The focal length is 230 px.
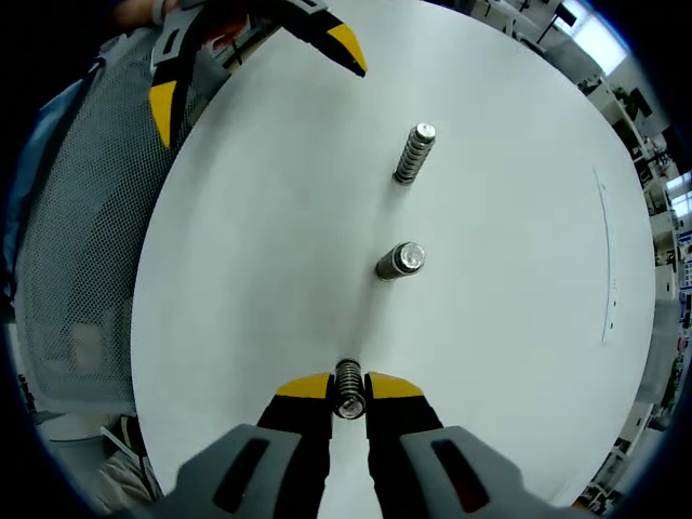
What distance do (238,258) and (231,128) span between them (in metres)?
0.134

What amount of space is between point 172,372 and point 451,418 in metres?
0.245

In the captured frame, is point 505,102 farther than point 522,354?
Yes

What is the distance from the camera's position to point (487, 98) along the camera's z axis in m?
0.185

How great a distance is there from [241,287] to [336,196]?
0.097m

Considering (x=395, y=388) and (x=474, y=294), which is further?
(x=474, y=294)

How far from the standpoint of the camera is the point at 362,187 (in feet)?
0.539

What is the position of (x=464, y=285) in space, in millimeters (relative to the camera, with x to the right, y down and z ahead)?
(86, 14, 158)

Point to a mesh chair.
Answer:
(76, 270)

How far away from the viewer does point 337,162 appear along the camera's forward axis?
0.545ft

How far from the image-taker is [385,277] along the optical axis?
149 mm

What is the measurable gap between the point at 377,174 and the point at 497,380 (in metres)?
0.200

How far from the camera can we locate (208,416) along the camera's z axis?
0.138m

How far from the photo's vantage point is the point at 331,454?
0.456 feet

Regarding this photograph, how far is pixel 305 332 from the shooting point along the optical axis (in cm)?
15.1

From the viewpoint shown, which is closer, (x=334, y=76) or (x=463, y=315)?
(x=463, y=315)

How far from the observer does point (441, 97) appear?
18.0 cm

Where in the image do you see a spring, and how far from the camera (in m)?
(348, 388), 0.097 m

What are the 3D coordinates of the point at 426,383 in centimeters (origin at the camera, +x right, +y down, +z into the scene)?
(5.7, 8.7, 14.9)
